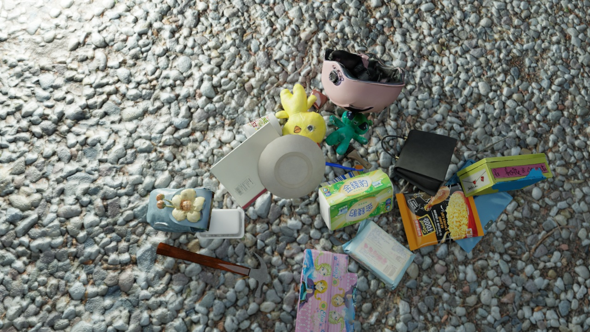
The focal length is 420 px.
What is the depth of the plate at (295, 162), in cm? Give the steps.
Opposite edges: (257, 166), (325, 166)
True size: about 18.6 cm
Apparent size = 325 - 257 = 68 px
Distance from the camera = focal length * true size / apparent size = 420 * 18.6 / 68 = 114.9 cm
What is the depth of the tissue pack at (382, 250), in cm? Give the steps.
Opposite edges: (356, 233), (404, 273)
True size: about 17.1 cm
Apparent size = sqrt((404 - 356)^2 + (273 - 233)^2) = 62 px
Distance from the camera = focal length * true size / apparent size = 420 * 17.1 / 62 = 115.8 cm
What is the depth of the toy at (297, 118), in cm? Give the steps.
Opposite edges: (281, 90), (319, 145)
True size: about 19.1 cm
Apparent size = sqrt((319 - 281)^2 + (145 - 90)^2) = 67 px
Distance from the camera = focal length * true size / apparent size = 420 * 19.1 / 67 = 119.7 cm
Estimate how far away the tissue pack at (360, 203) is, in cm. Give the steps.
Opposite edges: (319, 210), (392, 184)
True size: about 21.5 cm
Apparent size = sqrt((392 - 319)^2 + (210 - 184)^2) = 77 px
Distance from the camera = focal length * true size / apparent size = 420 * 21.5 / 77 = 117.3 cm
